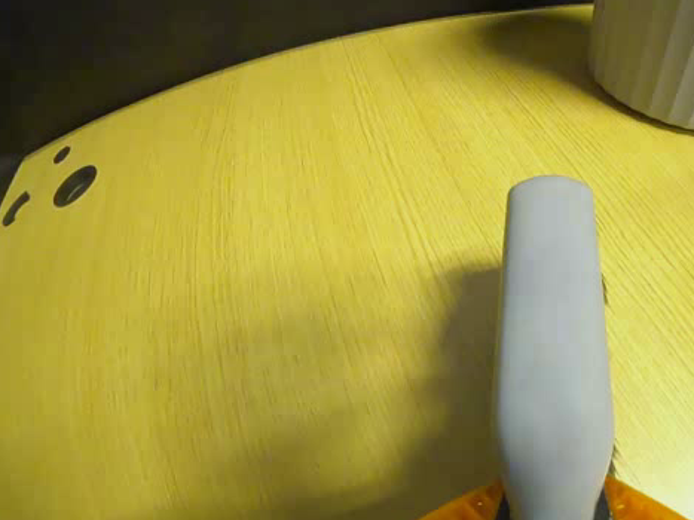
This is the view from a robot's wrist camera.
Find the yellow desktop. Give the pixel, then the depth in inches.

(277,291), 9.9 inches

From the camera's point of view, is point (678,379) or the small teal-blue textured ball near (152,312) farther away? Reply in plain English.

I'd need a view that shows the small teal-blue textured ball, and this one doesn't.

